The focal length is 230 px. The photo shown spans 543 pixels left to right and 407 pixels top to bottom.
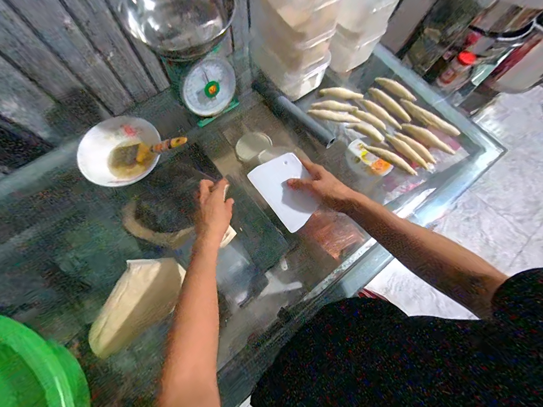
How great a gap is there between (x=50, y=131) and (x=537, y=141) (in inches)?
96.90

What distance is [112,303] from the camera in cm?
41.8

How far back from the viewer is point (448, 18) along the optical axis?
0.835 meters

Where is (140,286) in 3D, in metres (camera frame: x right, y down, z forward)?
(-0.247, 0.157, 0.437)

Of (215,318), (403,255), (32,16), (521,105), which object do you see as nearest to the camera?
(215,318)

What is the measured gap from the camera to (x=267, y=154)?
105.6 cm

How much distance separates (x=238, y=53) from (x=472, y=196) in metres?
1.551

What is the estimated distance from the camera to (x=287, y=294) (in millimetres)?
1230

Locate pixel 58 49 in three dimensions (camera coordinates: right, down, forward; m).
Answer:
(-0.534, -0.386, 0.581)

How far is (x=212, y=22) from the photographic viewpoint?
0.448 meters

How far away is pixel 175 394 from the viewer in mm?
241

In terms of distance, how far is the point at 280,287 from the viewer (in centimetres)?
122.6

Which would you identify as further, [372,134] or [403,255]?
[372,134]

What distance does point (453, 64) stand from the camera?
818mm

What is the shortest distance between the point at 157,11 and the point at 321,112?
15.59 inches

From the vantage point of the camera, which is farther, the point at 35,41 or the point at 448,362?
the point at 35,41

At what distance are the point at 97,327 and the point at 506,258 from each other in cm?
190.6

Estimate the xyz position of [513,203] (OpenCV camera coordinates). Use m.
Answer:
(1.448, 0.003, 1.390)

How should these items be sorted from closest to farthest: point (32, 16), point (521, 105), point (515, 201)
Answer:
point (32, 16)
point (515, 201)
point (521, 105)

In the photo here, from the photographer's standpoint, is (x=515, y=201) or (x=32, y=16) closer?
(x=32, y=16)

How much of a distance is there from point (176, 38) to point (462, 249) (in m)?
0.618

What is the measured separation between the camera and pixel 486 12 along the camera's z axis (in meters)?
0.726

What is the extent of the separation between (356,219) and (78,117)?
0.840 metres
